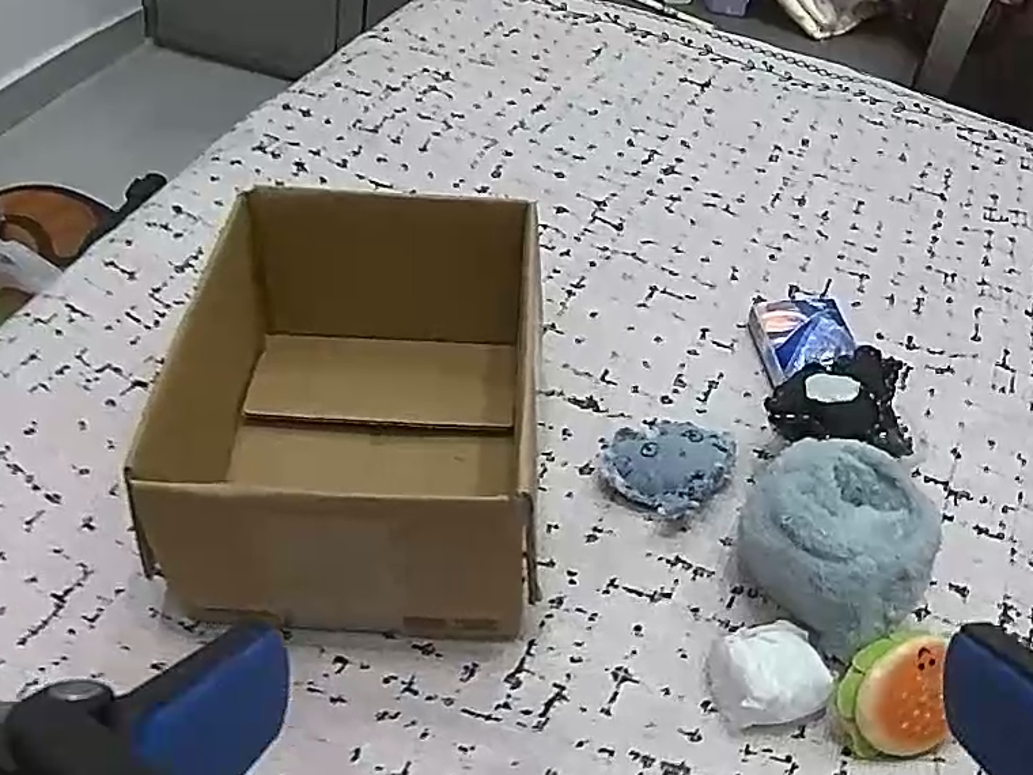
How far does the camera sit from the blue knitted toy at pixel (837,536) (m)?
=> 0.401 m
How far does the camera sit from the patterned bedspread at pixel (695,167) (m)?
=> 0.726 m
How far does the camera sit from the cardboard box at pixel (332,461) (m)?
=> 0.480 m
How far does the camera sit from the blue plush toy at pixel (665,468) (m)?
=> 0.481 m
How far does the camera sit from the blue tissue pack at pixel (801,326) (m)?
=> 0.563 m
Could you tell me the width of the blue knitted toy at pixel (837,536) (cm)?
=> 8.8 cm
